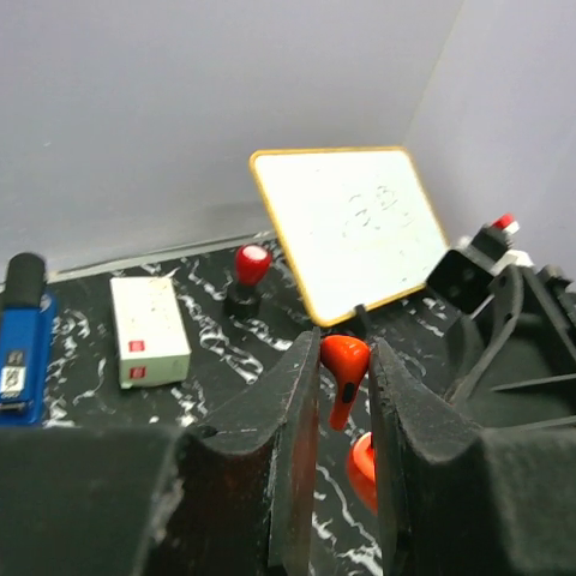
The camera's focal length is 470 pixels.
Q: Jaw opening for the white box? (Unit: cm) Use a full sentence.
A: The breadth of the white box is about 5.6 cm.
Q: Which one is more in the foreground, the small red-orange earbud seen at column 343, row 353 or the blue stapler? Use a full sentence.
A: Of the two, the small red-orange earbud seen at column 343, row 353 and the blue stapler, the one nearest the camera is the small red-orange earbud.
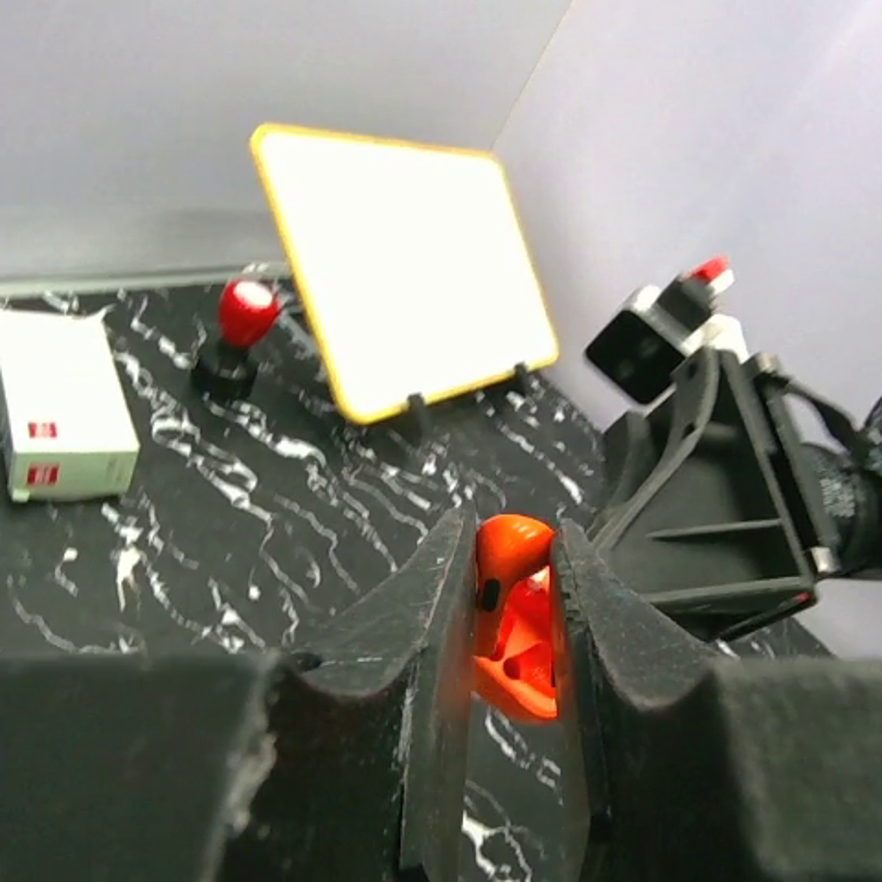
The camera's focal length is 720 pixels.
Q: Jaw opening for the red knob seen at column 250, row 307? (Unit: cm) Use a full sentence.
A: The breadth of the red knob seen at column 250, row 307 is about 3.6 cm.
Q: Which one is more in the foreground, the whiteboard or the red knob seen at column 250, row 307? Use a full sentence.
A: Of the two, the whiteboard and the red knob seen at column 250, row 307, the one nearest the camera is the red knob.
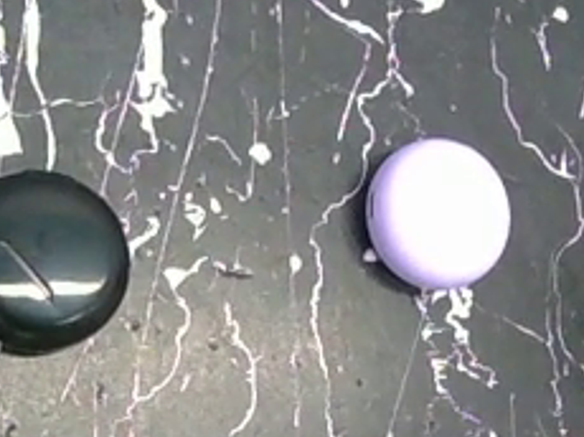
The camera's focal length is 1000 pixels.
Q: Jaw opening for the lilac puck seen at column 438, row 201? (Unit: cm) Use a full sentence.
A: The breadth of the lilac puck seen at column 438, row 201 is about 4.9 cm.
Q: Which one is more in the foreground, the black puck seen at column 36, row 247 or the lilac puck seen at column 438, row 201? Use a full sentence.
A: Of the two, the black puck seen at column 36, row 247 and the lilac puck seen at column 438, row 201, the one nearest the camera is the black puck.
